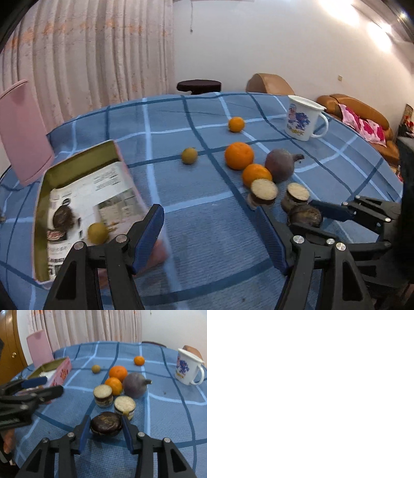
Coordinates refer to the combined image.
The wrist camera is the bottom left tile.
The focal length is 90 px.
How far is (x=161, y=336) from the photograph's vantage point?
1.590 metres

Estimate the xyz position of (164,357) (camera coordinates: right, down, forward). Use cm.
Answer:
(25.8, -15.8, 29.4)

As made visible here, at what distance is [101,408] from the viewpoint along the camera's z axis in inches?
6.58

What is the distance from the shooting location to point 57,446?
62mm

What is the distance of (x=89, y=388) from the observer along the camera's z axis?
214 mm

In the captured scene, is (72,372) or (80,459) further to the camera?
(72,372)

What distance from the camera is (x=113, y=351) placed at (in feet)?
1.223

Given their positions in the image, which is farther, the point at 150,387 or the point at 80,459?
the point at 150,387

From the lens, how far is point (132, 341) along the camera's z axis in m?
1.867

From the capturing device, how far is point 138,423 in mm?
131

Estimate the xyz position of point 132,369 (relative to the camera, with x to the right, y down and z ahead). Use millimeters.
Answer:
(91, -76, 265)

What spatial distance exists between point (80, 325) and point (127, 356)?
1.140 m

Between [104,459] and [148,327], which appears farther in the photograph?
[148,327]

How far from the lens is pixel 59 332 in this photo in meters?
0.853

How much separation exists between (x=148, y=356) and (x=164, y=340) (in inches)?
88.67

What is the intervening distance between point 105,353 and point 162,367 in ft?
0.813

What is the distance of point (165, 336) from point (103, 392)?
2552 mm
